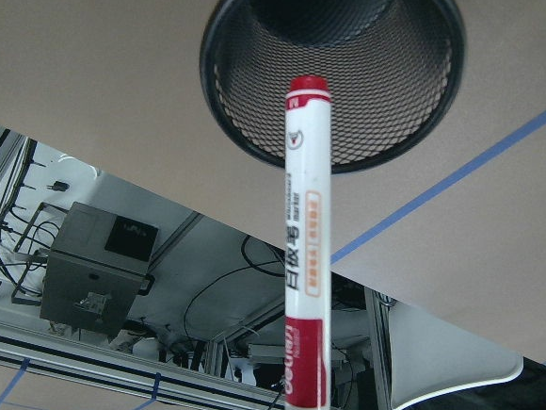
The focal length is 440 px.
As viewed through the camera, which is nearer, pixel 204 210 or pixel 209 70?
pixel 209 70

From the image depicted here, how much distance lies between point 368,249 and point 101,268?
1212 mm

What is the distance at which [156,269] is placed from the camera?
186.0 centimetres

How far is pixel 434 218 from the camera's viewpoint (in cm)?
37.4

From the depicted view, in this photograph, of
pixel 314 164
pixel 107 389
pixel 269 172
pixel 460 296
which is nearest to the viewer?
pixel 314 164

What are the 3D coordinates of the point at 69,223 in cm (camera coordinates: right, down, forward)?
(-68.0, 6.3, 146.2)

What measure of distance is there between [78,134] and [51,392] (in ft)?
2.54

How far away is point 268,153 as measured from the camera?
18.8cm

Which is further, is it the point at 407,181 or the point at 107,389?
the point at 107,389

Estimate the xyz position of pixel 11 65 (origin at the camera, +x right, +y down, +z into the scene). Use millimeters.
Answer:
(-163, -87, 274)

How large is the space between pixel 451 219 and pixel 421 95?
0.22 metres

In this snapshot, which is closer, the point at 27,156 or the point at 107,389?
the point at 107,389

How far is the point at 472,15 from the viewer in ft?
0.79

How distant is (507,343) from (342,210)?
358 millimetres

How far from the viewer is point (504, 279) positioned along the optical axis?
444 mm

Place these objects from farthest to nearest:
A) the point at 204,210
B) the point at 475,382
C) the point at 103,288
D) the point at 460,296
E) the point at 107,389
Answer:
the point at 103,288
the point at 475,382
the point at 107,389
the point at 460,296
the point at 204,210

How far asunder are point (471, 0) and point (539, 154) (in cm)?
13.8

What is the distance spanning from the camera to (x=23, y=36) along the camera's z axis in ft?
0.85

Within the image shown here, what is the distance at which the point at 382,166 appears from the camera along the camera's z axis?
1.084 feet

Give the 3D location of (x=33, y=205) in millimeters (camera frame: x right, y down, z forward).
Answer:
(-847, 3, 1550)

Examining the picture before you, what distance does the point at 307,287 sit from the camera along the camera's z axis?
12.7 centimetres

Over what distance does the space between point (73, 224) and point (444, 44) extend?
150.3 cm

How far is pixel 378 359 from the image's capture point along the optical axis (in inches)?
51.99
